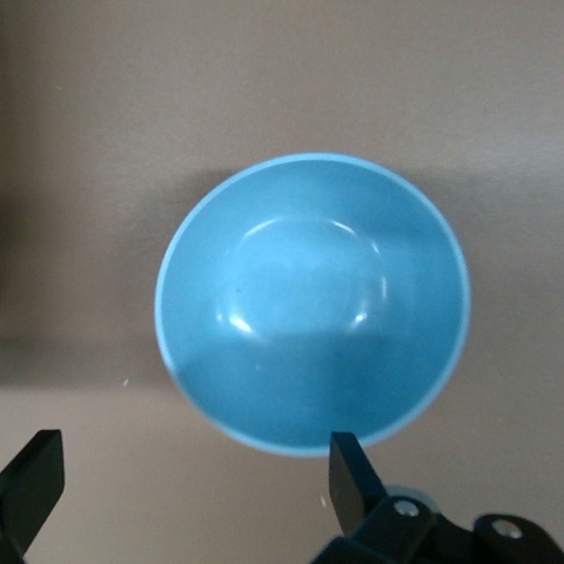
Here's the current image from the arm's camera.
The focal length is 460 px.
Where along the depth axis is the blue bowl at column 313, row 300, counting from the camera? Say it as you would aloud.

Twenty-four centimetres

Give the lateral move that would center the gripper on the blue bowl at column 313, row 300. Say it as you would aloud.

Right: six centimetres

